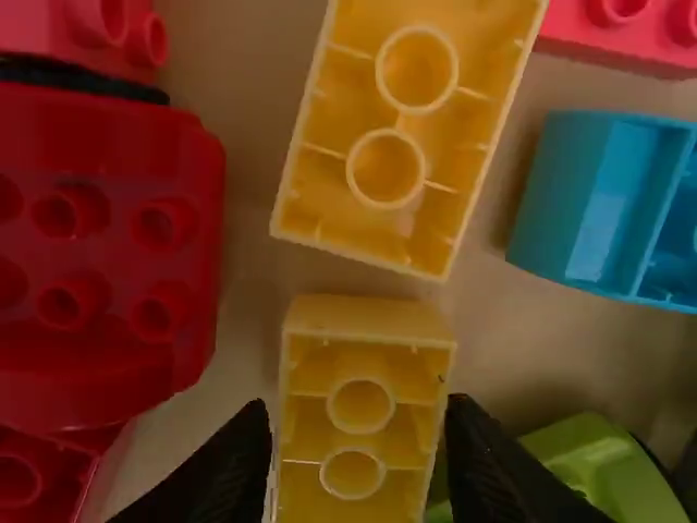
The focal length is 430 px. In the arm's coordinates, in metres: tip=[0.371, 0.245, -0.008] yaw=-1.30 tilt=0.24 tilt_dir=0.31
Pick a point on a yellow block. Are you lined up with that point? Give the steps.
Yellow block: at (364, 327)
Where the gripper would land: (360, 420)
Offset right in the image ≈ 0.001 m
Offset up in the image ≈ 0.025 m
Image right, in the arm's axes = (cos(yaw), sin(yaw)) = (cos(-1.30), sin(-1.30)) = (0.267, -0.964)
Image up, in the arm's axes = (-sin(yaw), cos(yaw)) = (0.964, 0.267)
Move = offset right × image right + offset up × image up = 0.001 × (0.267, -0.964) + 0.025 × (0.964, 0.267) = (0.024, 0.006) m
New position = tip + move = (0.371, 0.245) + (0.024, 0.006) = (0.395, 0.251) m
Length of the move = √(0.024² + 0.006²) = 0.025 m
Lined up (within 0.02 m)? 0.025 ≥ 0.02, so no
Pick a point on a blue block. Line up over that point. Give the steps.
Blue block: at (606, 207)
Where the gripper would land: (360, 420)
Offset right in the image ≈ 0.045 m
Offset up in the image ≈ 0.048 m
Image right, in the arm's axes = (cos(yaw), sin(yaw)) = (cos(-1.30), sin(-1.30)) = (0.267, -0.964)
Image up, in the arm's axes = (-sin(yaw), cos(yaw)) = (0.964, 0.267)
Move = offset right × image right + offset up × image up = 0.045 × (0.267, -0.964) + 0.048 × (0.964, 0.267) = (0.058, -0.031) m
New position = tip + move = (0.371, 0.245) + (0.058, -0.031) = (0.429, 0.214) m
Length of the move = √(0.058² + (-0.031)²) = 0.066 m
Lined up before the move (within 0.02 m)? 0.066 ≥ 0.02, so no
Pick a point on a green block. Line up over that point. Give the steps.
Green block: at (598, 469)
Where the gripper would land: (360, 420)
Offset right in the image ≈ 0.055 m
Offset up in the image ≈ -0.012 m
Image right, in the arm's axes = (cos(yaw), sin(yaw)) = (cos(-1.30), sin(-1.30)) = (0.267, -0.964)
Image up, in the arm's axes = (-sin(yaw), cos(yaw)) = (0.964, 0.267)
Move = offset right × image right + offset up × image up = 0.055 × (0.267, -0.964) + (-0.012) × (0.964, 0.267) = (0.003, -0.056) m
New position = tip + move = (0.371, 0.245) + (0.003, -0.056) = (0.374, 0.189) m
Length of the move = √(0.003² + (-0.056)²) = 0.056 m
Lined up before the move (within 0.02 m)? 0.056 ≥ 0.02, so no
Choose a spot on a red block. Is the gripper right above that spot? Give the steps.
Red block: at (643, 28)
Where the gripper would land: (360, 420)
Offset right in the image ≈ 0.054 m
Offset up in the image ≈ 0.081 m
Image right, in the arm's axes = (cos(yaw), sin(yaw)) = (cos(-1.30), sin(-1.30)) = (0.267, -0.964)
Image up, in the arm's axes = (-sin(yaw), cos(yaw)) = (0.964, 0.267)
Move = offset right × image right + offset up × image up = 0.054 × (0.267, -0.964) + 0.081 × (0.964, 0.267) = (0.093, -0.030) m
New position = tip + move = (0.371, 0.245) + (0.093, -0.030) = (0.464, 0.215) m
Length of the move = √(0.093² + (-0.030)²) = 0.098 m
Lined up (within 0.02 m)? 0.098 ≥ 0.02, so no
